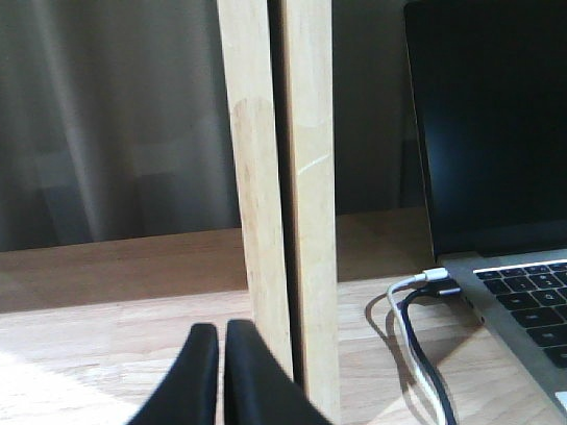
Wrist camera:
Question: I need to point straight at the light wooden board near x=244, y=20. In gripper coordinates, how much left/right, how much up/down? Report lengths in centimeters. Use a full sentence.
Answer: The in-plane displacement from the gripper axis to the light wooden board near x=244, y=20 amounts to 1.1 cm to the right and 7.3 cm up.

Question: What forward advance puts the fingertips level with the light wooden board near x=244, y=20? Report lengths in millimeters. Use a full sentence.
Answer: To be level with the light wooden board near x=244, y=20, the gripper must still advance 108 mm.

